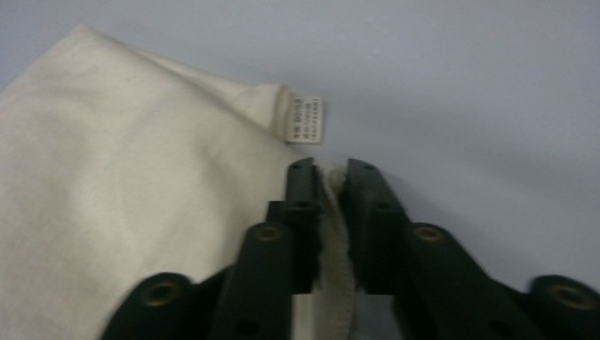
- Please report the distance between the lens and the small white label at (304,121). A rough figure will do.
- 0.12 metres
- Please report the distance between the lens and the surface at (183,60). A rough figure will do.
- 0.14 metres
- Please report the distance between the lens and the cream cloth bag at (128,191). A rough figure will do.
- 0.10 metres
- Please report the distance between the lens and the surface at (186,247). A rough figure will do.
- 0.09 metres
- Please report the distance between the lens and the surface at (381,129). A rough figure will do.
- 0.12 metres
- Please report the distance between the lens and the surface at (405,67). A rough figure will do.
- 0.13 metres
